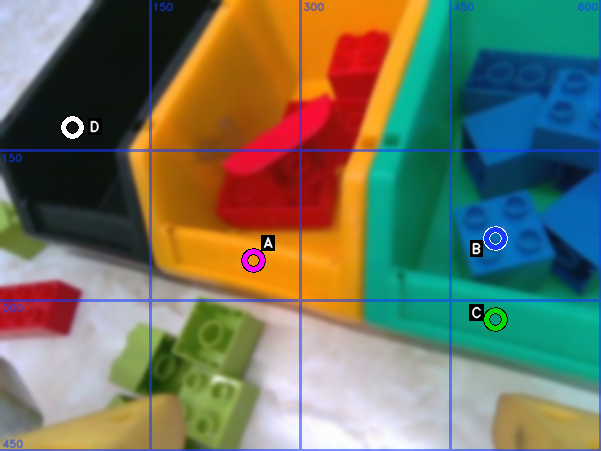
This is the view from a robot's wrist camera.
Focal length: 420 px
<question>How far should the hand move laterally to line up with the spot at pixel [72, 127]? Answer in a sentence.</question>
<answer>In the left-right direction, the spot at pixel [72, 127] is displaced from the claw by 180 millimeters left.</answer>
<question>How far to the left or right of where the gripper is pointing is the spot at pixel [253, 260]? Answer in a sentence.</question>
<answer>Compared with the fingertips, the spot at pixel [253, 260] sits off to the side by 40 millimeters left.</answer>
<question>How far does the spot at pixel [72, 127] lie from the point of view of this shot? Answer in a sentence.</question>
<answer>The spot at pixel [72, 127] appears at a camera distance of 280 millimeters.</answer>
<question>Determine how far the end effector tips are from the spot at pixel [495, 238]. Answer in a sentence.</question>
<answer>The spot at pixel [495, 238] is located 106 millimeters from the end effector's fingertips.</answer>
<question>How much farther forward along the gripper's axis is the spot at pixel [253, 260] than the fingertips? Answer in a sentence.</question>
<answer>Ignoring sideways offset, the spot at pixel [253, 260] is ahead of the fingertips along the tool axis by 110 millimeters.</answer>
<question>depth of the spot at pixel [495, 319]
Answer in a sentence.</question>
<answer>The estimated depth of the spot at pixel [495, 319] from the camera is 155 millimeters.</answer>
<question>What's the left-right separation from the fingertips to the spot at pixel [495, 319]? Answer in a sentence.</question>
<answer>For the fingers to line up with the spot at pixel [495, 319], the hand should shift 59 millimeters right.</answer>
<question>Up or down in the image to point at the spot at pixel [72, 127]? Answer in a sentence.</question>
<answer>In the wrist camera image, pointing straight at the spot at pixel [72, 127] requires the gripper to move up.</answer>
